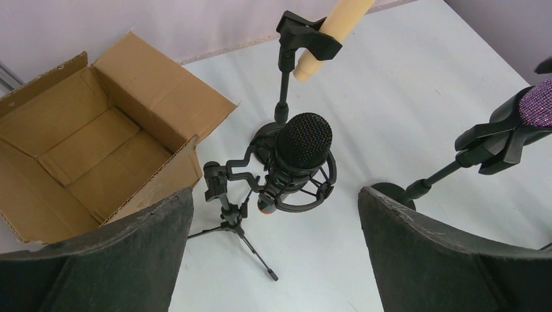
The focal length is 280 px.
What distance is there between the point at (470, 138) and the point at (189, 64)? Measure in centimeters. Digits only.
63.1
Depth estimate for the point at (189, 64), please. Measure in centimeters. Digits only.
70.4
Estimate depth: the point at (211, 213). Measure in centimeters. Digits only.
54.3
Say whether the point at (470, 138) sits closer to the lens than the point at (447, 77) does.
Yes
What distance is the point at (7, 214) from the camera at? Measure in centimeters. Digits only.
30.7
